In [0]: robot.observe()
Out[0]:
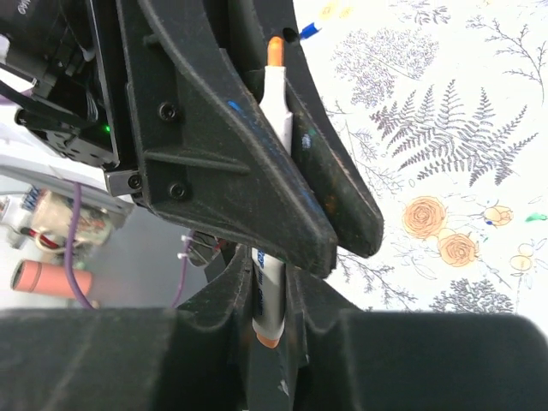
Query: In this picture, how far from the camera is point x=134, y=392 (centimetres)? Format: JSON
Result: {"result_cm": 3.0}
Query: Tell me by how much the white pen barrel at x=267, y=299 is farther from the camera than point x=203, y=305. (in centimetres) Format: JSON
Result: {"result_cm": 4.0}
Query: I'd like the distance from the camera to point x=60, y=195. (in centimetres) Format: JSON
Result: {"result_cm": 69.6}
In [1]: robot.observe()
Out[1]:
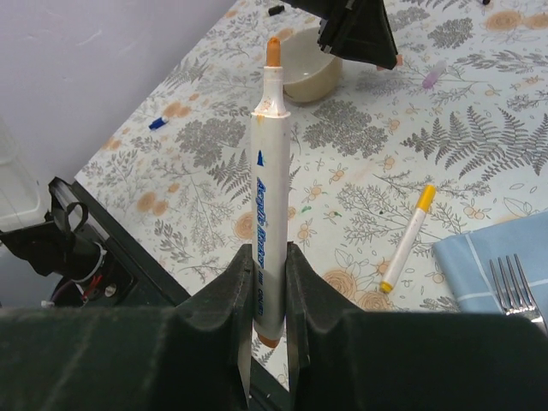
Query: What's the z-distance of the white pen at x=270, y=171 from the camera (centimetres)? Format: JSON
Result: {"result_cm": 10.4}
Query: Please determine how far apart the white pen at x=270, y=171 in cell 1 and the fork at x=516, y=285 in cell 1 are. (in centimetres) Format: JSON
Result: {"result_cm": 27.6}
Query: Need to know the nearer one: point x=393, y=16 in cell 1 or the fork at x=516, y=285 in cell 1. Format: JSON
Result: {"result": "fork at x=516, y=285 in cell 1"}
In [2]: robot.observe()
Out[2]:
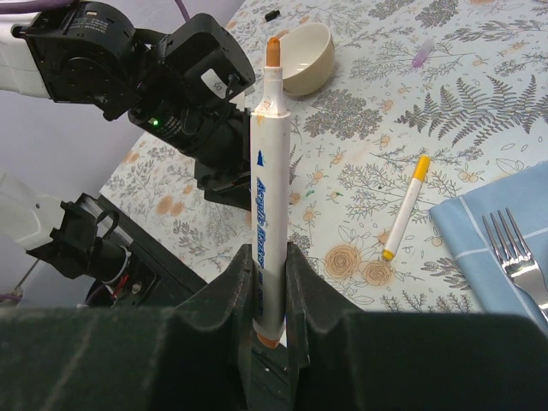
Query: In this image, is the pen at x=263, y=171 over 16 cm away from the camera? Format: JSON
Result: {"result": false}
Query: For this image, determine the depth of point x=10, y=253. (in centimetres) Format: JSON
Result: {"result_cm": 72.0}
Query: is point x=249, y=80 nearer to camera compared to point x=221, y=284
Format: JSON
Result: {"result": false}
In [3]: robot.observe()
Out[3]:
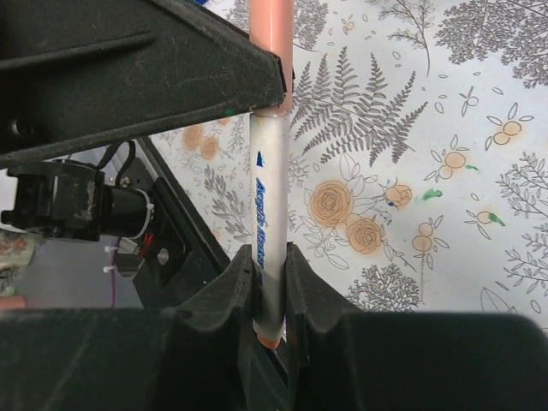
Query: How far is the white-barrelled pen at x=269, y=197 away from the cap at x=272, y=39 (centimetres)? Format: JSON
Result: {"result_cm": 4.6}
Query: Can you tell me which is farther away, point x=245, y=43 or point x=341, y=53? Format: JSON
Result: {"result": "point x=341, y=53"}
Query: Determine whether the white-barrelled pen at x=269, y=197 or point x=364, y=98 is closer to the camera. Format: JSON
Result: {"result": "white-barrelled pen at x=269, y=197"}
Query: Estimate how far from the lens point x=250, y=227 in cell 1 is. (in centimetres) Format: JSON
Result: {"result_cm": 43.7}
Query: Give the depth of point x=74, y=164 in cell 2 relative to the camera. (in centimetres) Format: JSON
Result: {"result_cm": 74.6}
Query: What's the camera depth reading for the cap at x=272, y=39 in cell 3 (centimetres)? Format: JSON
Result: {"result_cm": 8.9}
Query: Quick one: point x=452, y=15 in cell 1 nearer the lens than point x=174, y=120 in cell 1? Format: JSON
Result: {"result": true}
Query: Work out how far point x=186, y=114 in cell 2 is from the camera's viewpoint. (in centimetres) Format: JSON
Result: {"result_cm": 31.1}
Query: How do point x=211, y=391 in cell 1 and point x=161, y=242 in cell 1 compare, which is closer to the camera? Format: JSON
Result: {"result": "point x=211, y=391 in cell 1"}
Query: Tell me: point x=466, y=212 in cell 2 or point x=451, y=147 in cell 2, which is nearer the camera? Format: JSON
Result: {"result": "point x=466, y=212 in cell 2"}
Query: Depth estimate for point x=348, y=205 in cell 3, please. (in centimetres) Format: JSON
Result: {"result_cm": 27.2}
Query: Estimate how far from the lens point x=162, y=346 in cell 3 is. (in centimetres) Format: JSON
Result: {"result_cm": 3.5}
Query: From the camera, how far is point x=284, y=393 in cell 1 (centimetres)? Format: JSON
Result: {"result_cm": 32.0}
